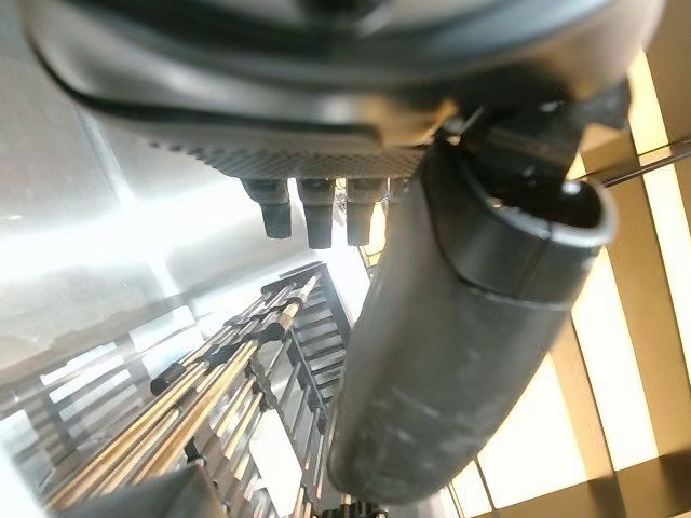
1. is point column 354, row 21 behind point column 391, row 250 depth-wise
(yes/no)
no
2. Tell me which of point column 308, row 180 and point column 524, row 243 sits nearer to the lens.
Point column 524, row 243, by the look of it.
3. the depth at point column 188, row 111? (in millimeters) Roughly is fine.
Looks like 51 mm.
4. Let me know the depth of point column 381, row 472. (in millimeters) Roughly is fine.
Depth: 77 mm.
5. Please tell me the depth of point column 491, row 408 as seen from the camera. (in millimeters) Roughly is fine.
About 63 mm.
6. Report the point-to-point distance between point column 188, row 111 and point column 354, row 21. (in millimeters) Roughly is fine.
Straight line: 28 mm.
